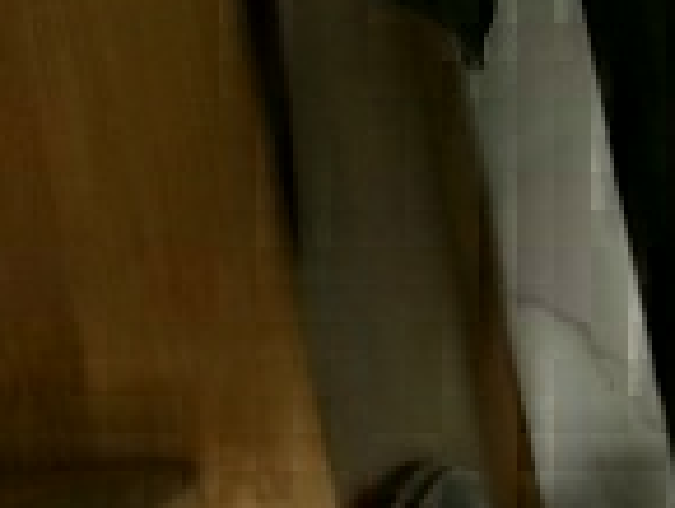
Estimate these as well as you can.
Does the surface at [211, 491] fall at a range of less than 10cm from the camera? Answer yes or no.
No
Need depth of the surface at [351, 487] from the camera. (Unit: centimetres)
18cm
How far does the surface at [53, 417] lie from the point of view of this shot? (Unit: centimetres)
18cm
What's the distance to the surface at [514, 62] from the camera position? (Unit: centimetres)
29cm
